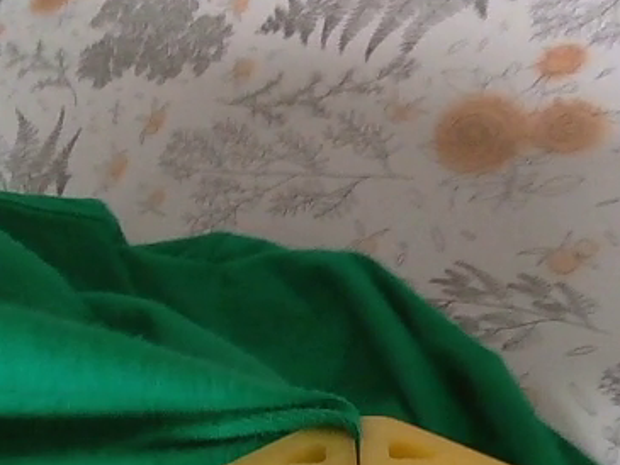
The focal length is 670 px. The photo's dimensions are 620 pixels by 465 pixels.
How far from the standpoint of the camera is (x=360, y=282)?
0.284 meters

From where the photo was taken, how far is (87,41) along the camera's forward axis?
1.535ft

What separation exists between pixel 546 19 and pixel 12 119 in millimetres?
352

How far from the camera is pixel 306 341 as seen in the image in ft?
0.939

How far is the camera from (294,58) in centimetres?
38.4

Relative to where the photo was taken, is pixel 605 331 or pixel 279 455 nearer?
pixel 279 455

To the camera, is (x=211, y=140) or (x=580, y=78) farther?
(x=211, y=140)

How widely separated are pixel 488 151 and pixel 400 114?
53 millimetres

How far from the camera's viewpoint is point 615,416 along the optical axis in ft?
0.799

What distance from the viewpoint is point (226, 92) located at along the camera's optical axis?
15.50 inches

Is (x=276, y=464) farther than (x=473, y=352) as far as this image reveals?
No

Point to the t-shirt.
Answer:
[56,353]

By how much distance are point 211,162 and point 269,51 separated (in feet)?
0.255

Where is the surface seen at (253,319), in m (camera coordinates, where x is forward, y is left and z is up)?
(0.298, 0.024, -0.038)

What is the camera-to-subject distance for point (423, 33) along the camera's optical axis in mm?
356

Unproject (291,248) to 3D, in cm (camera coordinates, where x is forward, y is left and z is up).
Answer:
(32.9, 0.9, -0.8)

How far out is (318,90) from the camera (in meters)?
0.367

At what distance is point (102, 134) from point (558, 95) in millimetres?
271
